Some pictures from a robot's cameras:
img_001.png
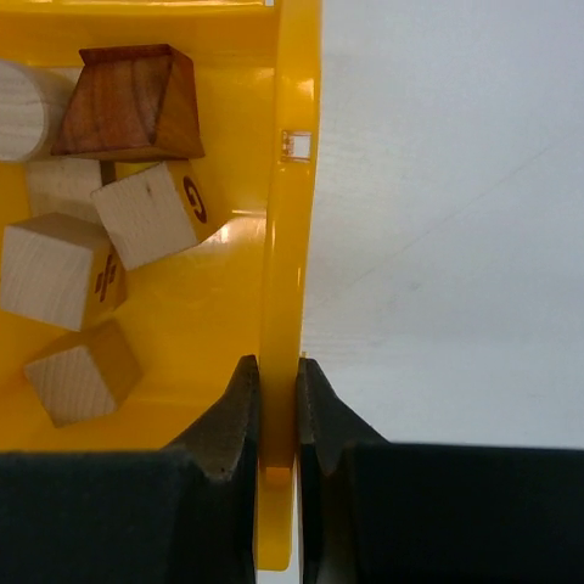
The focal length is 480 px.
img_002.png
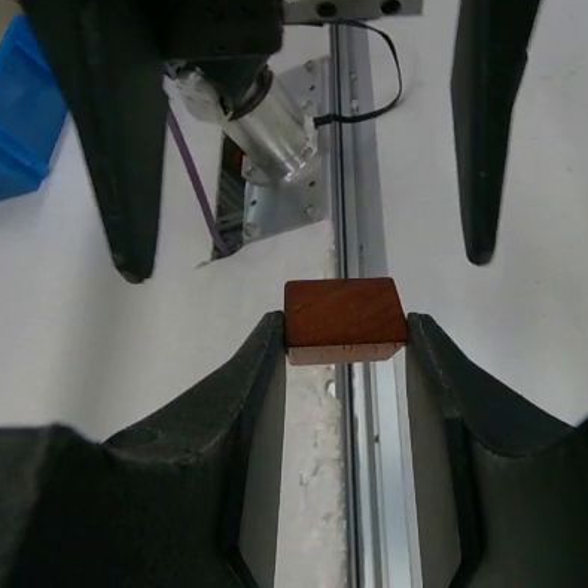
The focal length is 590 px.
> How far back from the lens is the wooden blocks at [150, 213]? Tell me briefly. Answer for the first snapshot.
The camera sees the wooden blocks at [150, 213] at a depth of 16.2 cm.
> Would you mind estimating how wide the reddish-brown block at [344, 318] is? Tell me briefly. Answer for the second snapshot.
The reddish-brown block at [344, 318] is approximately 3.0 cm in width.
